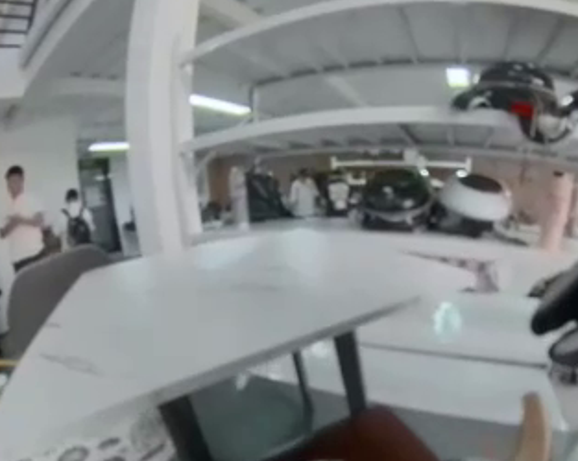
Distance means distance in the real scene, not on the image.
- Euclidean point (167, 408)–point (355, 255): 18.2in.
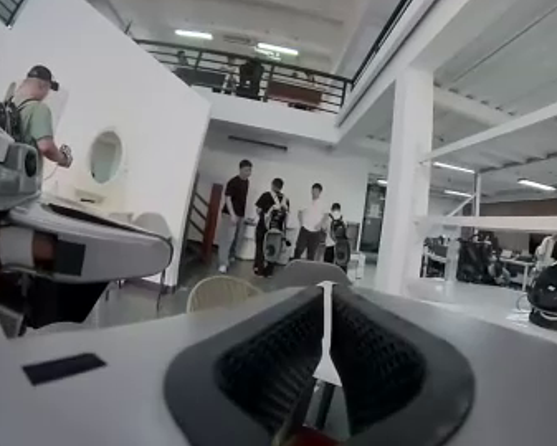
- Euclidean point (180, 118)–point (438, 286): 108.8in.
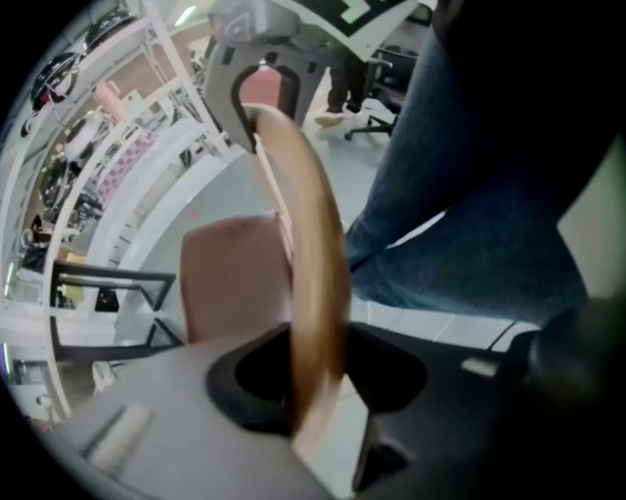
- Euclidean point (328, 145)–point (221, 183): 33.0in.
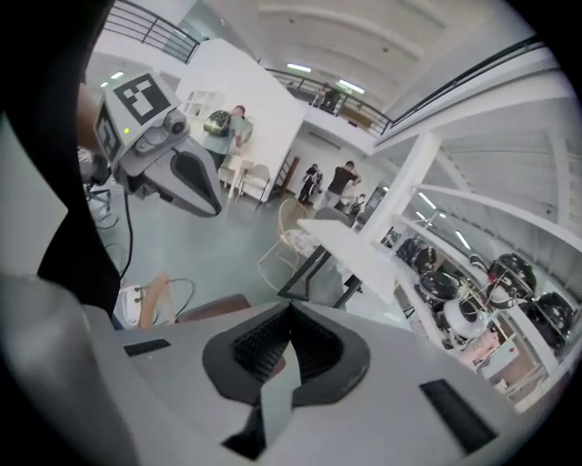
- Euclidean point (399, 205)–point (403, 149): 61.2in.
